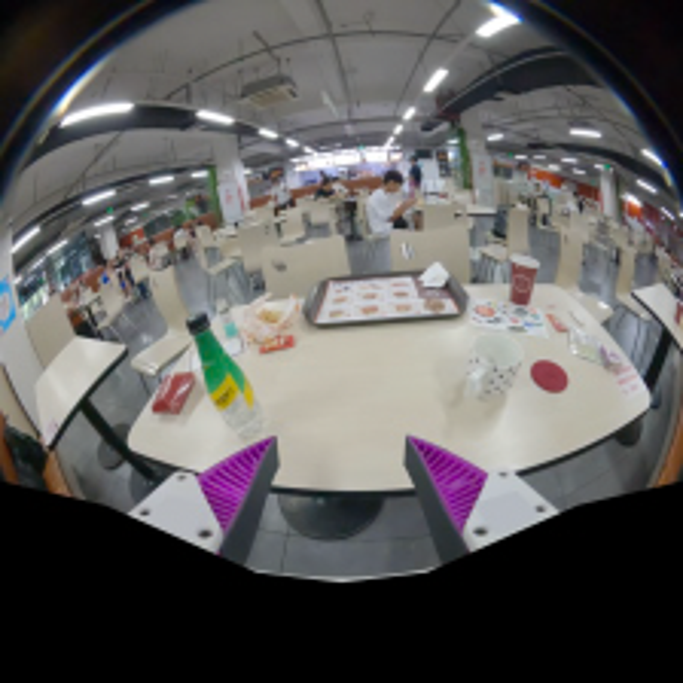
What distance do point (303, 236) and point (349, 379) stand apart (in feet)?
10.681

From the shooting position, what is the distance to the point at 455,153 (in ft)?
17.351

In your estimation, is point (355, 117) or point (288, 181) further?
point (288, 181)

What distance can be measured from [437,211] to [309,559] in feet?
7.197

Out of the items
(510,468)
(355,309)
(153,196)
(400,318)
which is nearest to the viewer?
(510,468)

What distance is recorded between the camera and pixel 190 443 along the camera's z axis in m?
0.387

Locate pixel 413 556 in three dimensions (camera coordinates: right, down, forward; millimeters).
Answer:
(269, 832, 733)

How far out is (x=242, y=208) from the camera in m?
6.350

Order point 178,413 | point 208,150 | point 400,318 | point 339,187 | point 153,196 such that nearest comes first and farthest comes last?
1. point 178,413
2. point 400,318
3. point 339,187
4. point 208,150
5. point 153,196

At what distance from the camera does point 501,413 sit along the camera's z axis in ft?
1.170

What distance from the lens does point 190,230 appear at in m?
5.829

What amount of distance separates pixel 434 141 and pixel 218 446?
875.7 centimetres

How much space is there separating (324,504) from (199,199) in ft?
27.488

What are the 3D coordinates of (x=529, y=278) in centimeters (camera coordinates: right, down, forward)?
(48.5, -16.0, 55.6)

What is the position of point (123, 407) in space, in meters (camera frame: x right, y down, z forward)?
(-1.832, 0.559, 1.577)

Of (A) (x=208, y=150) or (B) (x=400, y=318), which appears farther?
(A) (x=208, y=150)

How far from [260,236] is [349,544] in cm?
216.2

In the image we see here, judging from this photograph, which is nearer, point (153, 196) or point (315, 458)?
point (315, 458)

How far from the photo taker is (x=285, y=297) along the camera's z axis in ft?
3.387

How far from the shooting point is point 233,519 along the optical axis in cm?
6.9

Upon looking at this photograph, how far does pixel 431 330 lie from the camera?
571 mm

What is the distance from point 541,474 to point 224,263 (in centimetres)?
331.6

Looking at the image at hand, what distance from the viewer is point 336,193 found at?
4.170 metres
